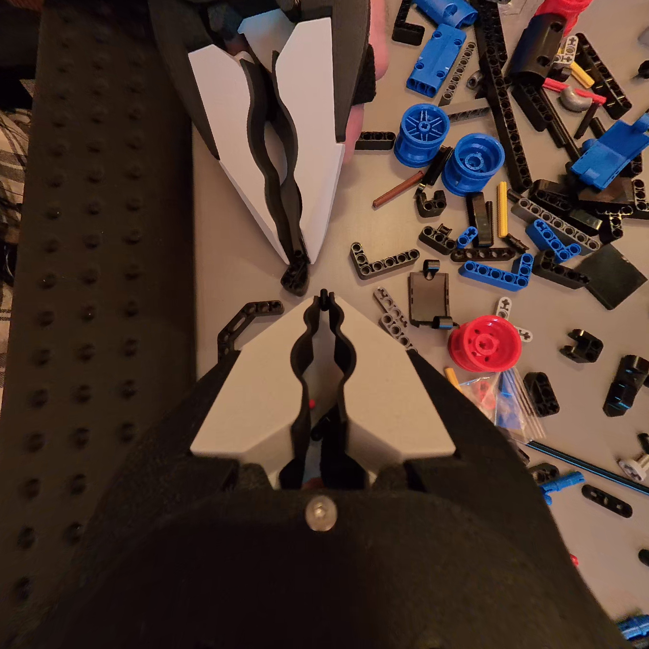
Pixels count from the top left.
Quick one: depth of the spot at pixel <298, 322>, in millimeters? Roughly is fine. Return JSON.
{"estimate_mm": 109}
Quick one: depth of the black curved panel at <428, 298>, in millimeters? Roughly is fine. Return JSON.
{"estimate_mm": 169}
Quick one: depth of the blue L-shaped beam at <498, 272>, in millimeters? Roughly is fine. Return JSON.
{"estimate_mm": 167}
